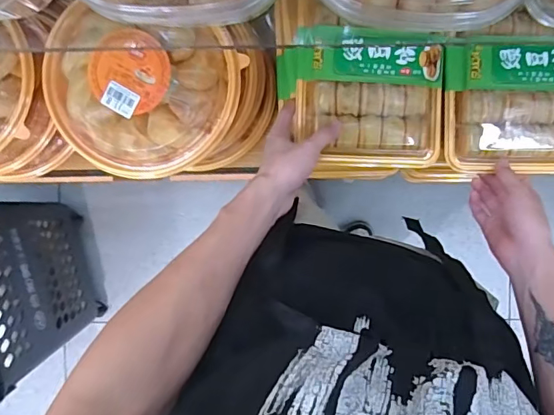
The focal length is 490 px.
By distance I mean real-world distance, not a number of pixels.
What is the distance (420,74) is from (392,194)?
753 mm

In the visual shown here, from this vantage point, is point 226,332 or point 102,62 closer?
point 226,332

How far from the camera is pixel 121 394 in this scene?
0.308 meters

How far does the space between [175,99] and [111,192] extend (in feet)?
2.680

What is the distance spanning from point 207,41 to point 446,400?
1.550ft

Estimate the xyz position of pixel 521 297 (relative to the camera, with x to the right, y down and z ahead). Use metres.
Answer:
(0.226, 0.083, 0.431)

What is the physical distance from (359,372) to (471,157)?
1.054ft

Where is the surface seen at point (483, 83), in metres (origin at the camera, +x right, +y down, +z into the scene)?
(0.221, -0.133, 0.502)

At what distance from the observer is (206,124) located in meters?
0.590

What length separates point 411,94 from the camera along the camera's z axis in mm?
518

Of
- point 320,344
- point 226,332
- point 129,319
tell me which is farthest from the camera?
point 226,332

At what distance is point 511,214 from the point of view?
0.464 metres

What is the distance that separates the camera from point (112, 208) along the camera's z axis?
4.429 ft

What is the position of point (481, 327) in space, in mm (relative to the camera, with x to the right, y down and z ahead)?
(166, 98, 383)

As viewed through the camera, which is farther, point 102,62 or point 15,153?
point 15,153

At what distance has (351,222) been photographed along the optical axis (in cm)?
127.5

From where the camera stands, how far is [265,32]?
62.4 cm

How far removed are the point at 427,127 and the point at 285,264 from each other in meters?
0.237

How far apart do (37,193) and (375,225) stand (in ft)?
2.762

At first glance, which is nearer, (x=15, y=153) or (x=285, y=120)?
(x=285, y=120)

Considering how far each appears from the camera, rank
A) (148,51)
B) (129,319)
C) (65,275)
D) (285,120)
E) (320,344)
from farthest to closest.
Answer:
(65,275), (148,51), (285,120), (129,319), (320,344)

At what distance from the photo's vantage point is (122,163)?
2.037ft

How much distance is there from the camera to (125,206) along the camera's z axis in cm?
136.6
